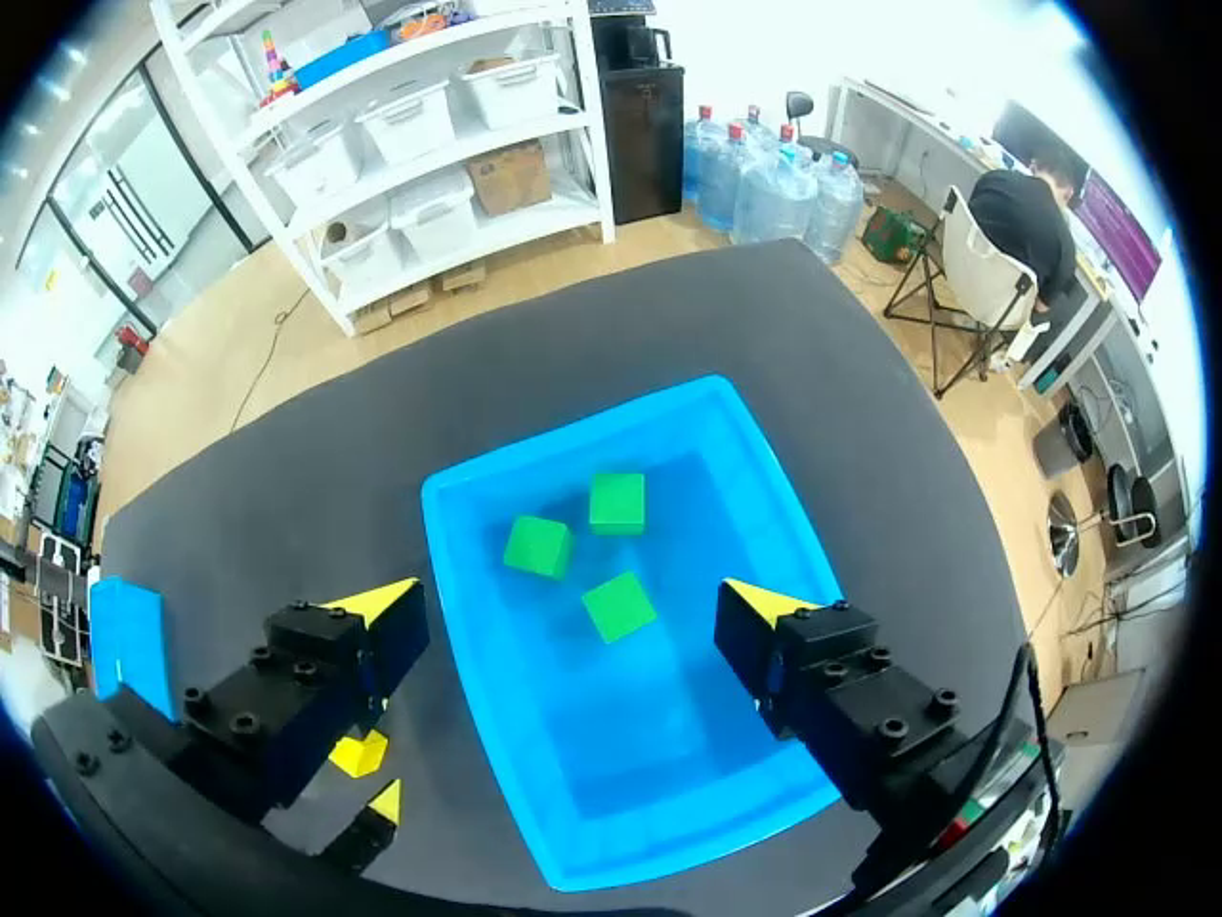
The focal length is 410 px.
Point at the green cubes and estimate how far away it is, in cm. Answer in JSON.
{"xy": [537, 549], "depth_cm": 21.4}
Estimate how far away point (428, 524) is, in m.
0.183
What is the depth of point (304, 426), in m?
0.315
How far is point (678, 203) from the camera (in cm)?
144.1
